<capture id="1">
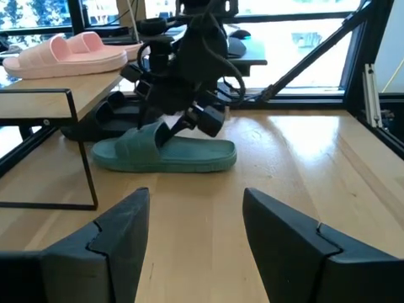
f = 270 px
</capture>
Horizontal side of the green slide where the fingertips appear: right
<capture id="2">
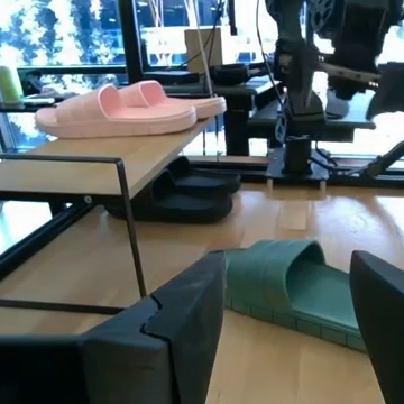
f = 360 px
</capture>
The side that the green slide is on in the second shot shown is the right.
